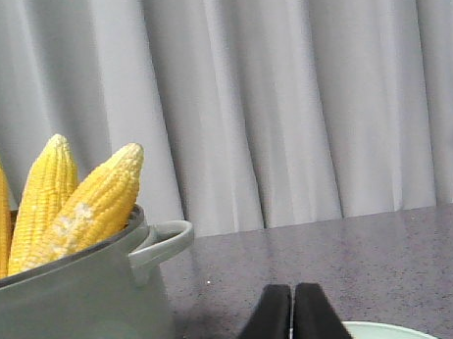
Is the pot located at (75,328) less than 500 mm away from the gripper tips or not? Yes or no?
Yes.

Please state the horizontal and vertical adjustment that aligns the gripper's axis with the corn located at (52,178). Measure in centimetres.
Left by 20.0 cm; down by 6.1 cm.

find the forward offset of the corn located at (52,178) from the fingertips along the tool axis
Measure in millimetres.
303 mm.

